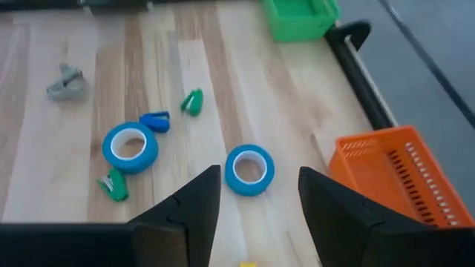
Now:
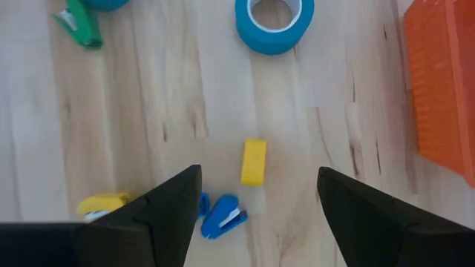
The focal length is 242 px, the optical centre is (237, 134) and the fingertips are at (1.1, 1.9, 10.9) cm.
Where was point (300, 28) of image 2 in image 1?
[268, 180]
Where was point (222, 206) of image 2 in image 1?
out of view
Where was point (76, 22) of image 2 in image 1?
[113, 185]
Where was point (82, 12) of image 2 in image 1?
[118, 178]
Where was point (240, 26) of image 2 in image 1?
[228, 181]
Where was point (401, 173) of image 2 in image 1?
out of view
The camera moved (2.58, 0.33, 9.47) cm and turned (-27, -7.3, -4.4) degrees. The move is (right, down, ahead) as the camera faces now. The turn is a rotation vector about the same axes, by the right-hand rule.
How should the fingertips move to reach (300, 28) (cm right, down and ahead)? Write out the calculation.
Same point in image 1: (268, 180)
Lens distortion: small
Without the rotation = (268, 180) rotated by (27, 7.3, 4.4) degrees = (302, 67)
Shift in y = 67 − 28 = 39 px
Pixels from centre = 67 − 134 = -67 px
Depth = (focal length × move down − pixels from centre × move ahead) / shift = (242 × 0.33 − (-67) × 9.47) / 39 = (79.86 − (-634.49)) / 39 = 714.35 / 39 = 18.3 cm
Right of the camera = (x − centre x) × depth / focal length = (300 − 237) × 18.3 / 242 = 4.8 cm
Down from the camera = (y − centre y) × depth / focal length = (28 − 134) × 18.3 / 242 = -8.0 cm
Offset = (right, down, depth) − fingertips = (4.8, -8.0, 18.3) − (1.1, 1.9, 10.9) = (3.7, -9.9, 7.4) cm
If I closed now, would that point be between the fingertips? no
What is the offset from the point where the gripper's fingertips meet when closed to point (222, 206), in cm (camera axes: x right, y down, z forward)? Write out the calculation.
Same point in image 1: out of view, so can't triangulate
Depth by eye ≈ 19.4 cm
Right of the camera = (x − centre x) × depth / focal length = (222 − 237) × 19.4 / 242 = -1.2 cm
Down from the camera = (y − centre y) × depth / focal length = (206 − 134) × 19.4 / 242 = 5.8 cm
Offset = (right, down, depth) − fingertips = (-1.2, 5.8, 19.4) − (1.1, 1.9, 10.9) = (-2.3, 3.9, 8.5) cm
If I closed now, would that point be between the fingertips? no
